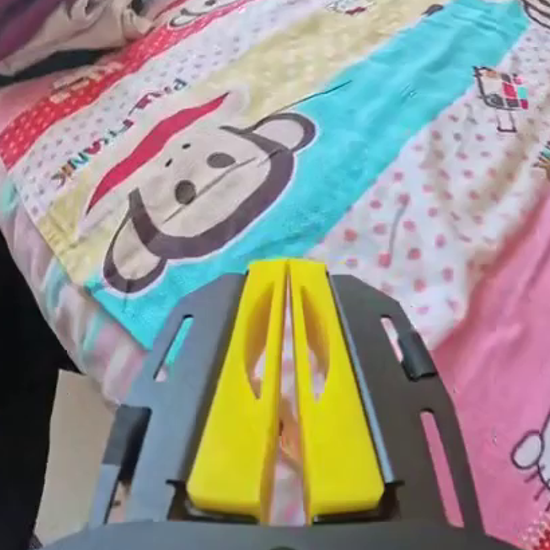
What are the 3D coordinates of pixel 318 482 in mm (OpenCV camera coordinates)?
(8, 37, 60)

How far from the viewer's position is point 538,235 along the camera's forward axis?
254mm

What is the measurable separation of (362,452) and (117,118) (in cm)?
43.7

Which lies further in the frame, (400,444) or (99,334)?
(99,334)

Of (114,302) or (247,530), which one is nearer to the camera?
(247,530)

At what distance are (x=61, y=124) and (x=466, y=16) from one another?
21.95 inches

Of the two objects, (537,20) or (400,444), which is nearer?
(400,444)

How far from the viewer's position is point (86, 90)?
453 millimetres

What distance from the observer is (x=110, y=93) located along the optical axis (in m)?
0.430

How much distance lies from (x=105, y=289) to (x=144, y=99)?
9.67 inches

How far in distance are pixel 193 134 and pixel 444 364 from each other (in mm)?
297

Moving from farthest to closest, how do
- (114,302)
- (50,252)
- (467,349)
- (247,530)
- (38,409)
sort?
(38,409), (50,252), (114,302), (467,349), (247,530)

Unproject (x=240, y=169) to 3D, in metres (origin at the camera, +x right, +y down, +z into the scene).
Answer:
(-0.030, -0.090, 0.315)

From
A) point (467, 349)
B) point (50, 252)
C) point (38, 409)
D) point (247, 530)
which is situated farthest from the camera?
point (38, 409)

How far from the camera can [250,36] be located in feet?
1.433

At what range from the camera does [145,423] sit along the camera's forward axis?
0.237 ft

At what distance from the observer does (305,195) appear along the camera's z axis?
29.2 cm

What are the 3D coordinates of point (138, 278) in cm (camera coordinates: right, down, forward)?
(-10.4, 0.2, 27.7)

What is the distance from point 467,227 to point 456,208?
18 millimetres

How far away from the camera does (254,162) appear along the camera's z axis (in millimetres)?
316

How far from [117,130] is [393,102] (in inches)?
11.51

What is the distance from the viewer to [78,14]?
0.443m

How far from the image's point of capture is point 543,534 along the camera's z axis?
5.92 inches
